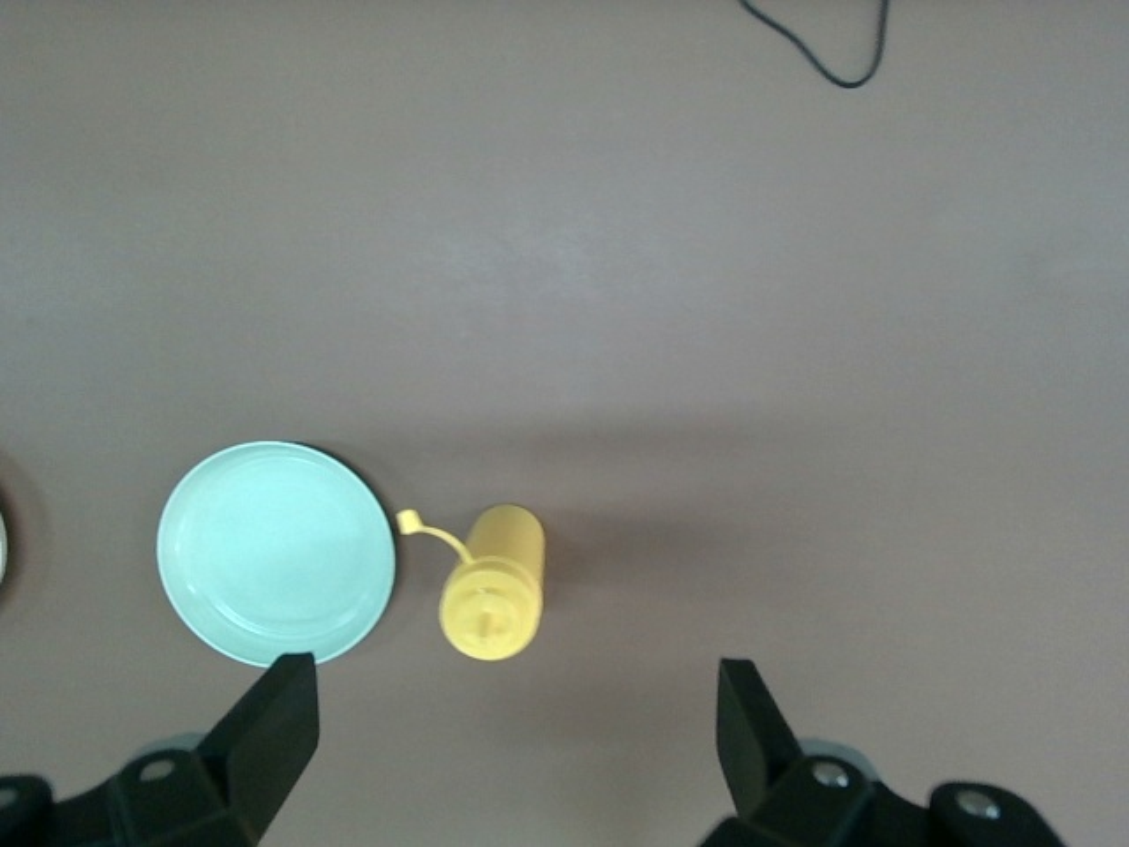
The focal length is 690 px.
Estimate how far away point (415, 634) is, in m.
0.606
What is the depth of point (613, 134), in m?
0.551
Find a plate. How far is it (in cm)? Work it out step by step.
Position in the image: (276, 547)
Endpoints: (157, 554), (394, 554)
Span in pixels = 394 - 157 = 237 px
Physical span ~ 19.8 cm
Distance = focal length * physical span / span in pixels = 690 * 19.8 / 237 = 57.6 cm
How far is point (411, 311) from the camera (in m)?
0.568
